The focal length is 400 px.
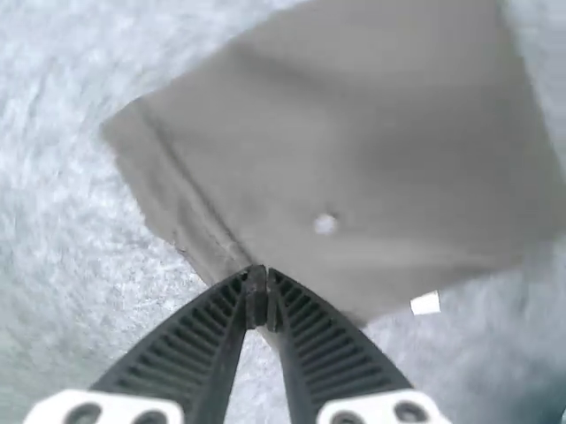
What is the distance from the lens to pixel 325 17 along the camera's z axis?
0.18m

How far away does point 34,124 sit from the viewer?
0.20 meters

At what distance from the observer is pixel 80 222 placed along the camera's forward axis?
210 millimetres

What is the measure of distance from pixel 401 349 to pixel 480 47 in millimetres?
163

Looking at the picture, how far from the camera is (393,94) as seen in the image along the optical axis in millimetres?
188

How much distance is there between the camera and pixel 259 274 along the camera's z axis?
0.428 feet

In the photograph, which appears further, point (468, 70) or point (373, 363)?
point (468, 70)

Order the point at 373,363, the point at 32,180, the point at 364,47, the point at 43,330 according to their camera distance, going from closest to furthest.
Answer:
the point at 373,363 < the point at 364,47 < the point at 32,180 < the point at 43,330

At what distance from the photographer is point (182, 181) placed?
0.20 m

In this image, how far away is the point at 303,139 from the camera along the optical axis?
19.5 cm

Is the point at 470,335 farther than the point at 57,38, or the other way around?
the point at 470,335

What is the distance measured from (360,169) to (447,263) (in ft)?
0.23

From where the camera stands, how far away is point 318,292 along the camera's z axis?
0.22 metres

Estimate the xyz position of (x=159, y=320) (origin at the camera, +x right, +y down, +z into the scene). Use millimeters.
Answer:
(-75, 61, 227)

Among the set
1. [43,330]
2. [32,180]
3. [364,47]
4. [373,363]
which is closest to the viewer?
[373,363]

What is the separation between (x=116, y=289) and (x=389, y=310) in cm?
15.2

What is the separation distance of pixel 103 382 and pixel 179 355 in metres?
0.02

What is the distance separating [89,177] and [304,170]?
0.357ft

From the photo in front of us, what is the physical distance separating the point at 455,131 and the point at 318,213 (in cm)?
7.7

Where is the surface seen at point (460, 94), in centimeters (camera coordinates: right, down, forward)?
(7.9, -5.6, 18.8)

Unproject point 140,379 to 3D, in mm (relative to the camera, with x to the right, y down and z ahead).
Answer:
(-31, 34, 82)

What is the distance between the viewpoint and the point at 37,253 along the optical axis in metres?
0.22

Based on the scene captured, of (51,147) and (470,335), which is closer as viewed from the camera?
(51,147)
